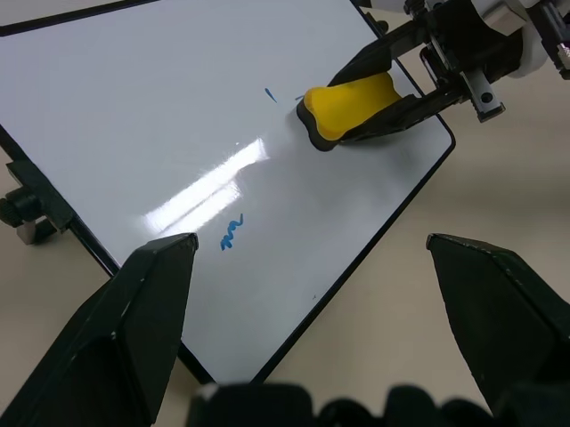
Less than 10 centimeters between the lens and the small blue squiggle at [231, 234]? no
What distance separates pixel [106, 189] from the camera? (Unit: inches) approx. 6.1 inches
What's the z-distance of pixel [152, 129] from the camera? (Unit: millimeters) approx. 173 millimeters
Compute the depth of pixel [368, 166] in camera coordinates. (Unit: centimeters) approx. 23.7 centimeters
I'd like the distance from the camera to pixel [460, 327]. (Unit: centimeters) approx. 8.5 centimeters
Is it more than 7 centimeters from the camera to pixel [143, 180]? yes
